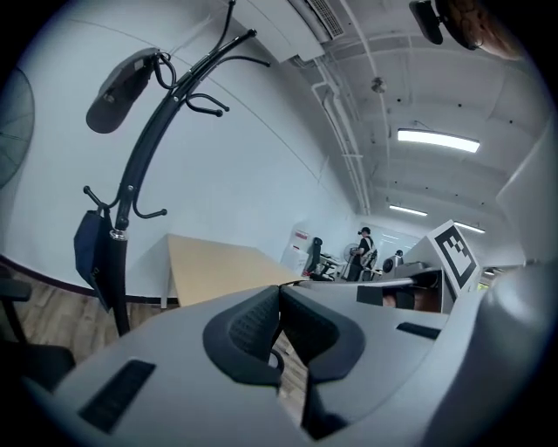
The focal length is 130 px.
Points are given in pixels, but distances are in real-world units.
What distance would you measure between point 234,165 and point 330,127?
2252 millimetres

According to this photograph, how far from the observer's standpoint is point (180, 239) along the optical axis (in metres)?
0.941

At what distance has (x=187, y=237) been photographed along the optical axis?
3.438 ft

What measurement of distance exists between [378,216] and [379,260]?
1.586m

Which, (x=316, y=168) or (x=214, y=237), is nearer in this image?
(x=214, y=237)

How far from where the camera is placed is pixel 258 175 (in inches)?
56.40

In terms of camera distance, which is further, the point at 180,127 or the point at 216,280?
the point at 180,127

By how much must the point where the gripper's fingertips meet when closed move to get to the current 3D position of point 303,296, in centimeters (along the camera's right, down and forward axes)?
(0.9, -0.2, -2.6)

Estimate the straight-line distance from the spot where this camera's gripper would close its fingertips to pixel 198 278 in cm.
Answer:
69.6

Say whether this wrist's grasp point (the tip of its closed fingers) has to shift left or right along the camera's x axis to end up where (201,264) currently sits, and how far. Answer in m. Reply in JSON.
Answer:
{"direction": "left", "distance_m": 0.492}

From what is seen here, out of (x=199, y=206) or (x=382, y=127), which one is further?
(x=382, y=127)

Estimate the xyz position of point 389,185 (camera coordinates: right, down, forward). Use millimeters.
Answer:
(3638, -1212, 3561)

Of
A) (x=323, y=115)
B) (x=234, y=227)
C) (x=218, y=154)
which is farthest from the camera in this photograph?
(x=323, y=115)

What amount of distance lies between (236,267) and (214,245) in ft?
1.255

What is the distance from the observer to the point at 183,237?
100.2 centimetres

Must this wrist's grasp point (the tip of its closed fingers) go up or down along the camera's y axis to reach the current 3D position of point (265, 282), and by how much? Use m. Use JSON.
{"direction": "down", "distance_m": 0.352}

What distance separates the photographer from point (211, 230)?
1.194 m

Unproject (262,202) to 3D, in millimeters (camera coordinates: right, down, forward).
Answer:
(-197, -229, 1564)

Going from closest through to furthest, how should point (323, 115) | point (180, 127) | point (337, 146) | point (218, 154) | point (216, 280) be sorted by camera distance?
point (216, 280), point (180, 127), point (218, 154), point (323, 115), point (337, 146)

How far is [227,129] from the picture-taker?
1.068 m

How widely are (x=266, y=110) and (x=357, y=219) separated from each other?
15.556ft

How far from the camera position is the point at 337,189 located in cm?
298.2

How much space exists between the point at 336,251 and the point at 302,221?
2207 mm

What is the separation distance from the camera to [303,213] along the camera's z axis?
7.262 ft

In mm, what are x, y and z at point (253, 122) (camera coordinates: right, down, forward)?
(-280, -1074, 1219)

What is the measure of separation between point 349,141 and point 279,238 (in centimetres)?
198.1

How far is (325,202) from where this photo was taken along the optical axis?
267.5 centimetres
